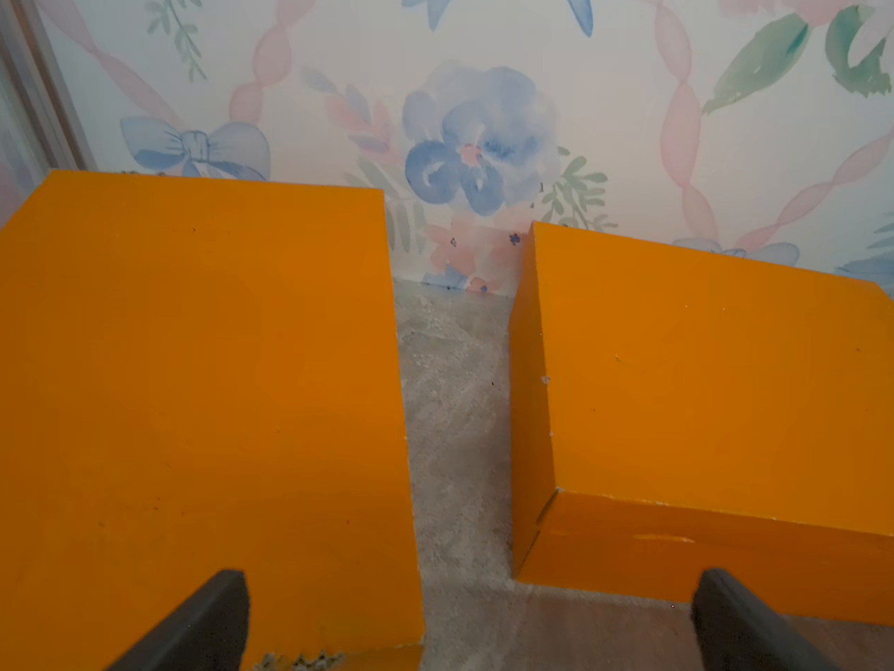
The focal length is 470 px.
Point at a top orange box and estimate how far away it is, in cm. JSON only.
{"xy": [746, 425], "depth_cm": 29.0}
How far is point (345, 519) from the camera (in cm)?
21.1
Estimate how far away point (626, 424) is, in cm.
27.3
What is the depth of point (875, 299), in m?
0.42
